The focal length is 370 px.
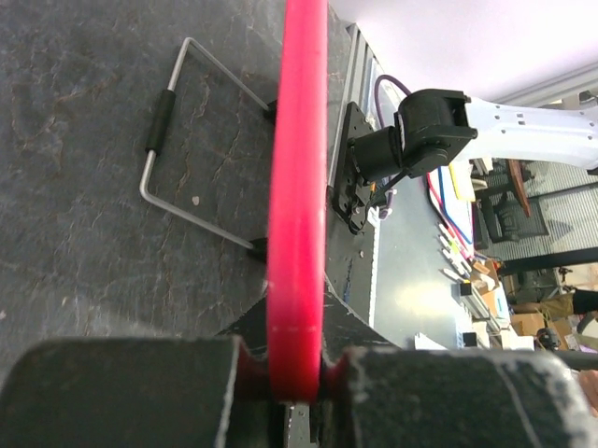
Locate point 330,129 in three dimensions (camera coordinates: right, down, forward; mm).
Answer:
(33, -126, 483)

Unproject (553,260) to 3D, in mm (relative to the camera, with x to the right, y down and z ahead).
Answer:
(2629, 380, 3833)

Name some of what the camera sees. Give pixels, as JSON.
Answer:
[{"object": "wire handle", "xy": [162, 121]}]

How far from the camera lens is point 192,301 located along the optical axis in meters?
0.253

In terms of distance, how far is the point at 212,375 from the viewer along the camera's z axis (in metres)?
0.036

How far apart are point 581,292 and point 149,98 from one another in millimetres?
4767

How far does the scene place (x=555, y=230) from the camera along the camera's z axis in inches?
155.75

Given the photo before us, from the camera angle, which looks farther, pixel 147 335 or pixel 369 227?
pixel 369 227

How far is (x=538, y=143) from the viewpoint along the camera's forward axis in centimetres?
41.9

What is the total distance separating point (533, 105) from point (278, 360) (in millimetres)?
870

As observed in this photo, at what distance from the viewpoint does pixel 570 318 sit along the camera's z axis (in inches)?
151.25

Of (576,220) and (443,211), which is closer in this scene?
(443,211)

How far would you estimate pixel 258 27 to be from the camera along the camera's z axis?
0.398 meters

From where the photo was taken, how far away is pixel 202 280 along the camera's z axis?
0.866ft

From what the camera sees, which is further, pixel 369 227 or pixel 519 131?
pixel 369 227

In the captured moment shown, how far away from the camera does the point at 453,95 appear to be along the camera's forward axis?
0.415 meters

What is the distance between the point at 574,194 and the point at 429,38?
4203 mm

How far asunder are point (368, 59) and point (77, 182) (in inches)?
23.44
